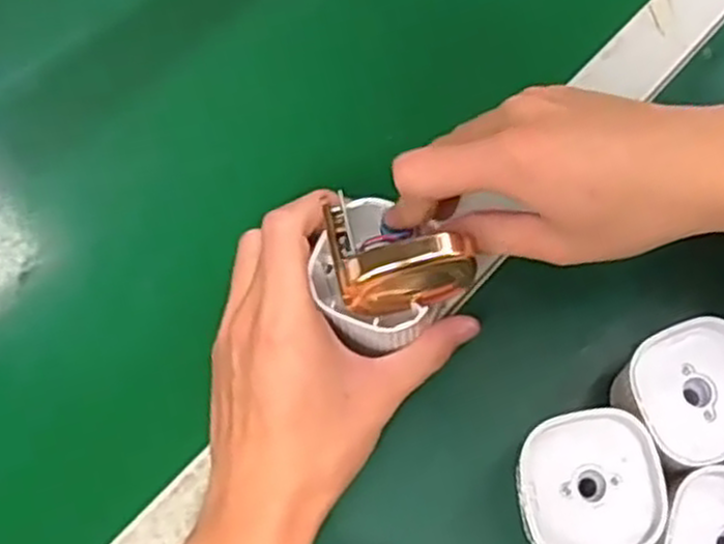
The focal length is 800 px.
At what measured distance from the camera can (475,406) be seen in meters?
0.391

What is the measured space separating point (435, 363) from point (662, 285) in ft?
0.412

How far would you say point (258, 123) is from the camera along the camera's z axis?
494mm

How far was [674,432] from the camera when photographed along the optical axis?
0.320m

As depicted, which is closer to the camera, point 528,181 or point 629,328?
point 528,181

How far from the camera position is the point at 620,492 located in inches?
12.43

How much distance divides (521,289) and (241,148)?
193 mm

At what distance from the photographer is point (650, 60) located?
1.396 ft

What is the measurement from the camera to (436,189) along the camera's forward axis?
0.307 m

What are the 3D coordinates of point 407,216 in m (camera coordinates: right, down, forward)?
(0.020, -0.024, 0.333)

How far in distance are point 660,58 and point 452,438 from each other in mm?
238

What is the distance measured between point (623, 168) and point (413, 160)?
3.18 inches

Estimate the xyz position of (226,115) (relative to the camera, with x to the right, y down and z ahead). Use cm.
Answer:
(-7.6, -9.4, 48.9)

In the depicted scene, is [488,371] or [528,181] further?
[488,371]

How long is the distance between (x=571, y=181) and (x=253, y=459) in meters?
0.167

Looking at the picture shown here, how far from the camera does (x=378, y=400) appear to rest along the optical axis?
35.6 centimetres

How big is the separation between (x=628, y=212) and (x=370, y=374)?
0.128 meters

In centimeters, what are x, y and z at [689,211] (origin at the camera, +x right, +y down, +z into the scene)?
(12.7, -2.3, 29.3)

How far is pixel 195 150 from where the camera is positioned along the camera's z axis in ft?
1.592

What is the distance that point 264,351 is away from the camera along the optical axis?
0.335 metres
